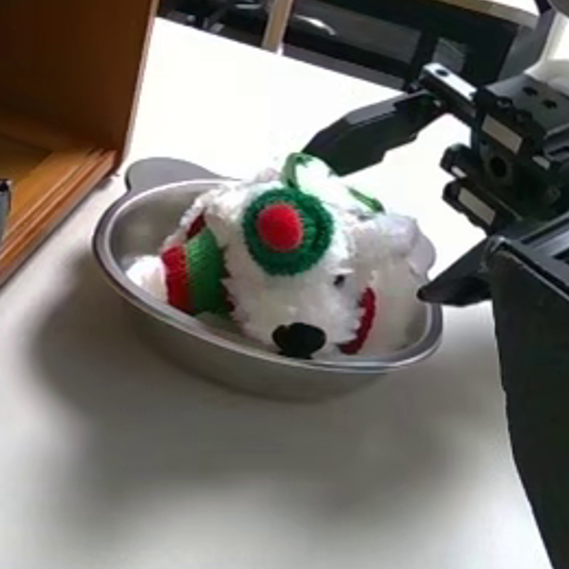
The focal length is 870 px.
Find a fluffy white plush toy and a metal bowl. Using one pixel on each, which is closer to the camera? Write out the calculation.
Fluffy white plush toy: pixel (317, 273), depth ~ 31.9 cm
Metal bowl: pixel (166, 186), depth ~ 39.7 cm
Depths: 31.9 < 39.7
Answer: fluffy white plush toy
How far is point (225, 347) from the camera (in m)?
0.319
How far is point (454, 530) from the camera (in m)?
0.305
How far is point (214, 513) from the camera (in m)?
0.292
